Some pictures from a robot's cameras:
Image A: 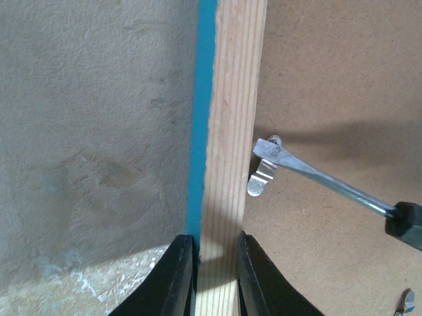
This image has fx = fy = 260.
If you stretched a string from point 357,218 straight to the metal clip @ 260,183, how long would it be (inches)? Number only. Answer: 2.4
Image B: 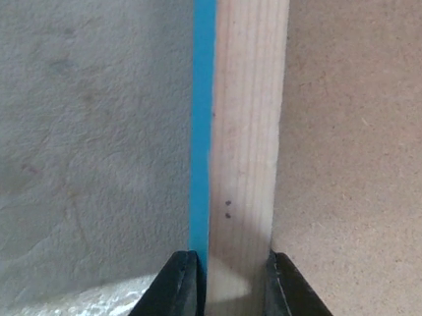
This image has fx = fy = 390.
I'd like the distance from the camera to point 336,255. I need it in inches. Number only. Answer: 4.1
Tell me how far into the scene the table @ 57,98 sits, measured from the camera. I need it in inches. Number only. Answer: 3.3
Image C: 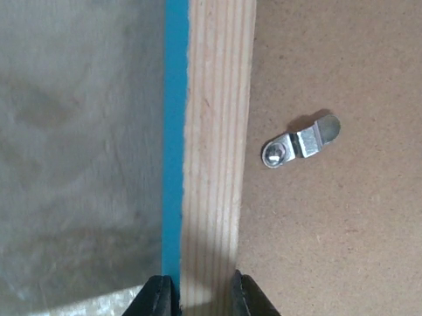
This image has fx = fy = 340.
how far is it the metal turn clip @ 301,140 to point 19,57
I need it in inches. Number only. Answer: 3.1
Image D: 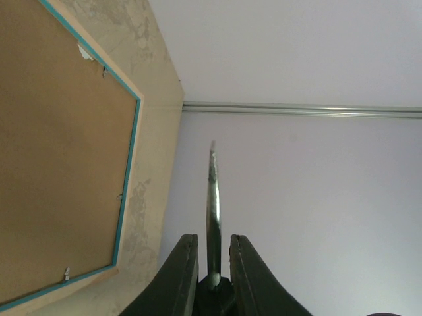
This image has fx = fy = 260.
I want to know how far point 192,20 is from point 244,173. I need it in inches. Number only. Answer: 18.1
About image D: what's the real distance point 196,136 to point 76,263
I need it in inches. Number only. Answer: 23.3
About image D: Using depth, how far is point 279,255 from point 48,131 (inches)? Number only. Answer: 26.1
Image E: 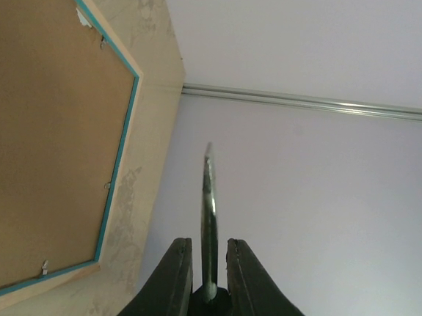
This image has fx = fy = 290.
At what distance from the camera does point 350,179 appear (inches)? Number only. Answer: 31.4
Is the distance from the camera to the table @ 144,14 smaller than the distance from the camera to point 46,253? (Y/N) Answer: N
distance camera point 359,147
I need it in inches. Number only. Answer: 32.3
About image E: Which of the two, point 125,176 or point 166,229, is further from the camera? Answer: point 166,229
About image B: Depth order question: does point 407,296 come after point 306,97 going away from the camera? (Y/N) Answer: Y
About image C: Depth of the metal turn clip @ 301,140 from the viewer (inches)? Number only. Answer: 4.2
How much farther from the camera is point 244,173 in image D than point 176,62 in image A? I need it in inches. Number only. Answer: 29.0
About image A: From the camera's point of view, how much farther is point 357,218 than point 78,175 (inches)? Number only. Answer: 1.6
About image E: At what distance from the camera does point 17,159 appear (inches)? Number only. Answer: 10.4
